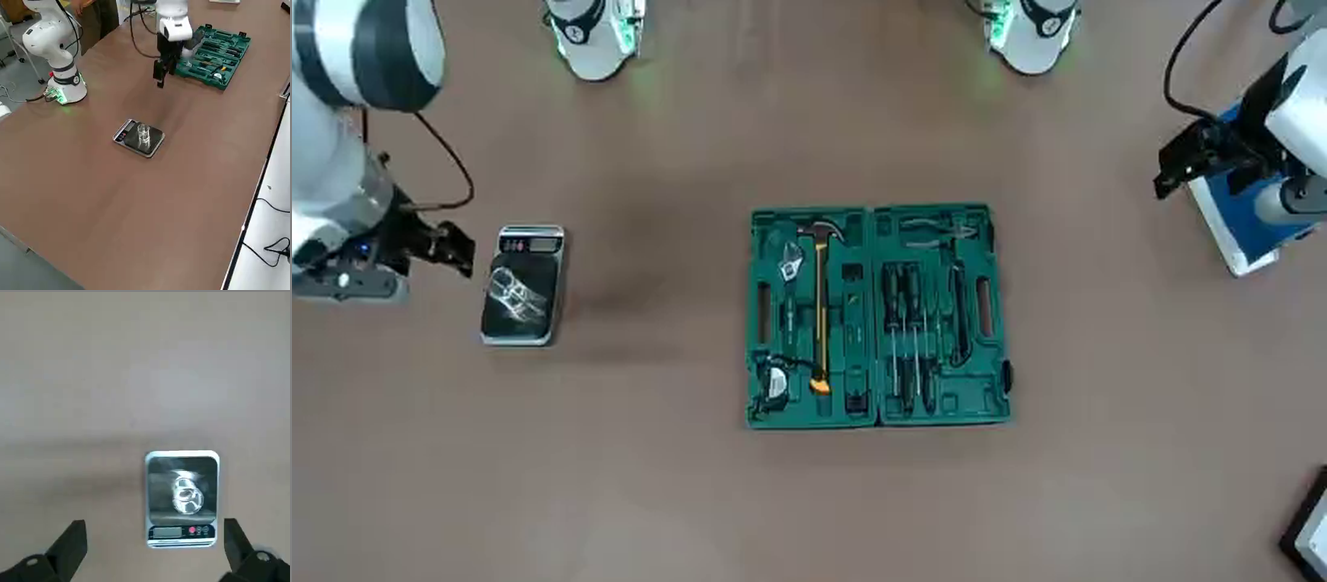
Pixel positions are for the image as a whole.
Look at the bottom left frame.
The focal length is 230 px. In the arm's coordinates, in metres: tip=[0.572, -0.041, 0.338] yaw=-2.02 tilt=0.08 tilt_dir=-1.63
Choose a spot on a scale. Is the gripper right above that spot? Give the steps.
Scale: at (161, 500)
Where the gripper would land: (154, 452)
Error right in the image ~ 0.012 m
Error up in the image ~ -0.099 m
Image right, in the arm's axes = (cos(yaw), sin(yaw)) = (cos(-2.02), sin(-2.02)) = (-0.434, -0.901)
Image up, in the arm's axes = (-sin(yaw), cos(yaw)) = (0.901, -0.434)
Move = error right * image right + error up * image up = 0.012 * (-0.434, -0.901) + (-0.099) * (0.901, -0.434) = (-0.094, 0.032) m
Goal = tip + move = (0.572, -0.041) + (-0.094, 0.032) = (0.478, -0.009) m
Length of the move = sqrt((-0.094)**2 + 0.032**2) = 0.099 m
Lined up (within 0.02 m)? 0.099 >= 0.02, so no
